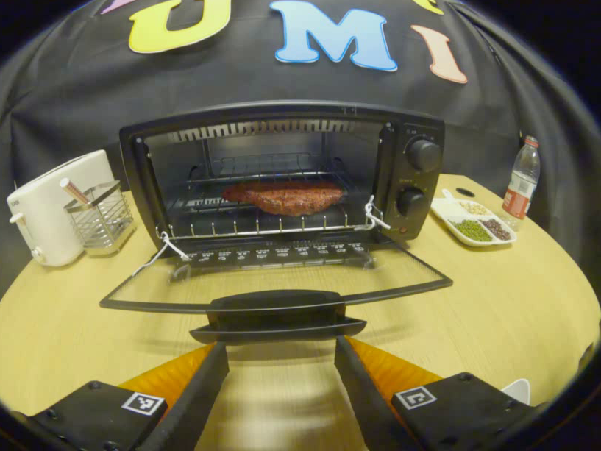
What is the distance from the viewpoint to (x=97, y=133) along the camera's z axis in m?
0.433

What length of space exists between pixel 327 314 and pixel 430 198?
0.735 feet

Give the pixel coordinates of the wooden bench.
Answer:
[501, 307]

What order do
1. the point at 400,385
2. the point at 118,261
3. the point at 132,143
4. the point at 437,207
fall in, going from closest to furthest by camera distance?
the point at 400,385, the point at 132,143, the point at 118,261, the point at 437,207

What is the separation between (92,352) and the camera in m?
0.142

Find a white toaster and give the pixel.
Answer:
[48, 207]

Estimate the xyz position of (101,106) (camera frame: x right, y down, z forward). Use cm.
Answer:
(-53.3, -39.7, 39.3)

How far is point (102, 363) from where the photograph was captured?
5.32 inches

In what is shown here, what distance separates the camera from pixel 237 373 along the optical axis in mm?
157

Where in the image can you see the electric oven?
(280,182)

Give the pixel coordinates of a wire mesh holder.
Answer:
[100,218]

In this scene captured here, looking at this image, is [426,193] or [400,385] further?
[426,193]

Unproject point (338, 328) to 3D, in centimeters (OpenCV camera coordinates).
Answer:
(2.4, 7.0, 12.8)

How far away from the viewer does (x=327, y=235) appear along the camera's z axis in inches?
11.57

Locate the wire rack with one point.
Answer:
(258, 222)

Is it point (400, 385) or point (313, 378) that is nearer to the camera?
point (400, 385)

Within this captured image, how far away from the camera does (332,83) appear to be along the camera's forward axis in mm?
518

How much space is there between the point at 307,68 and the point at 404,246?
1.768ft

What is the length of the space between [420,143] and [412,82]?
0.541m

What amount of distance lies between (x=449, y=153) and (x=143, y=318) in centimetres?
89.2

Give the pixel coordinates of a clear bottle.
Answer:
(521, 182)

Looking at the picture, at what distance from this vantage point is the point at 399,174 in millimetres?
245

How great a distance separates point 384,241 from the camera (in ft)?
0.974
